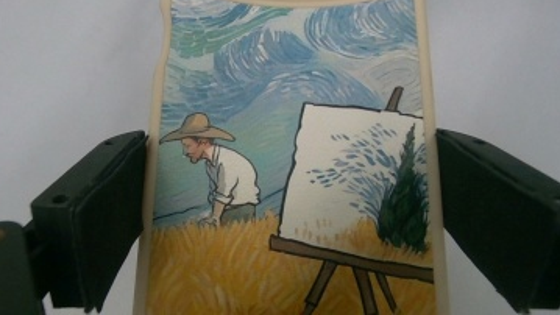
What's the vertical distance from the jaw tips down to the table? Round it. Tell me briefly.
I'd estimate 3 centimetres.
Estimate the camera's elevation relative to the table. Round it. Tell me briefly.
The camera is at 14 centimetres.
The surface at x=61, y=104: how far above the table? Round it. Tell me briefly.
It's 0 centimetres up.
